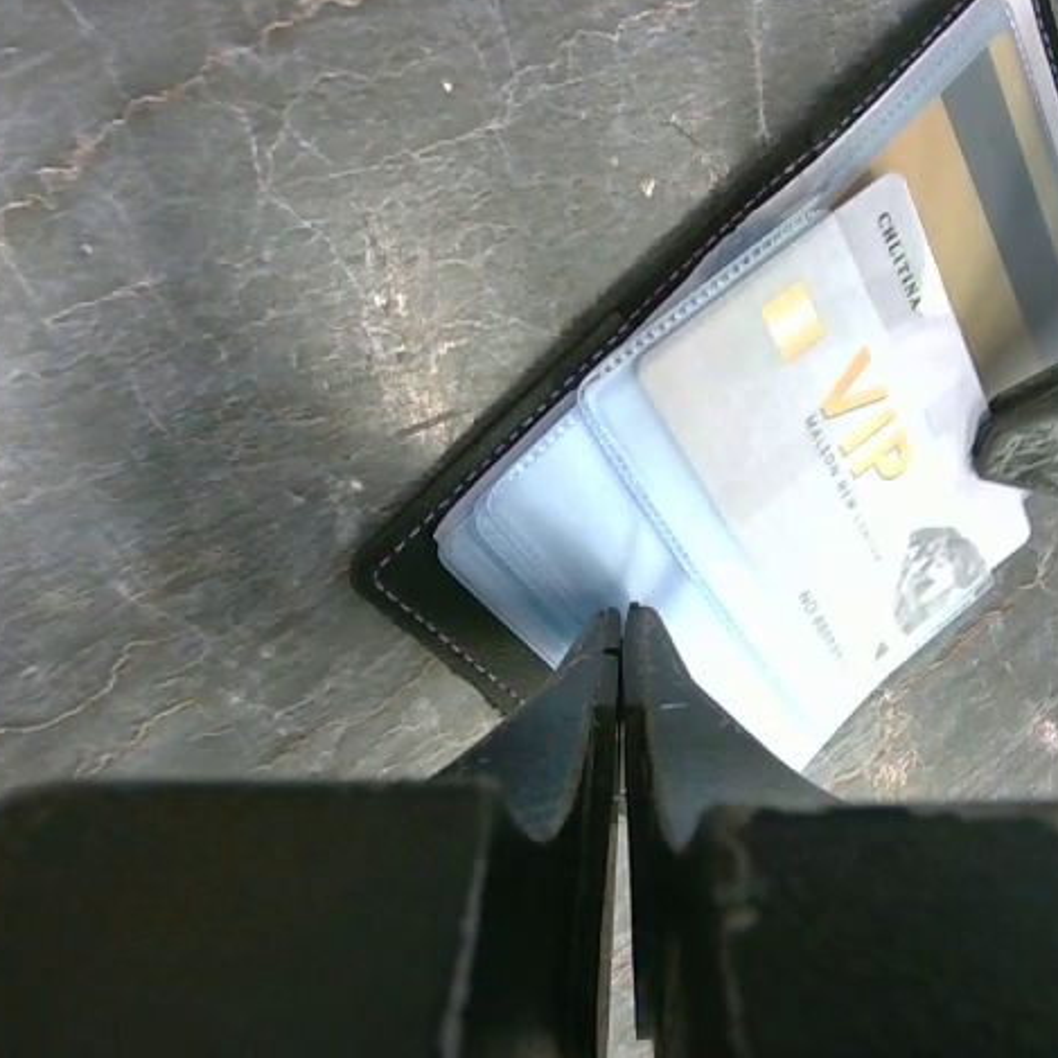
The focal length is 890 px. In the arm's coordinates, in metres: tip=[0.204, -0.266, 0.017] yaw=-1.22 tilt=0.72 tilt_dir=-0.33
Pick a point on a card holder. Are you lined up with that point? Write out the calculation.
Card holder: at (400, 574)
Going straight down, the gripper lands at: (592, 613)
Offset right in the picture ≈ -0.034 m
Offset up in the picture ≈ 0.016 m
Picture right, in the arm's axes = (cos(yaw), sin(yaw)) = (cos(-1.22), sin(-1.22)) = (0.344, -0.939)
Picture up, in the arm's axes = (-sin(yaw), cos(yaw)) = (0.939, 0.344)
Move = offset right × picture right + offset up × picture up = -0.034 × (0.344, -0.939) + 0.016 × (0.939, 0.344) = (0.003, 0.037) m
Goal = tip + move = (0.204, -0.266) + (0.003, 0.037) = (0.207, -0.229) m
Length of the move = √(0.003² + 0.037²) = 0.037 m
Lined up (within 0.02 m)? 0.037 ≥ 0.02, so no
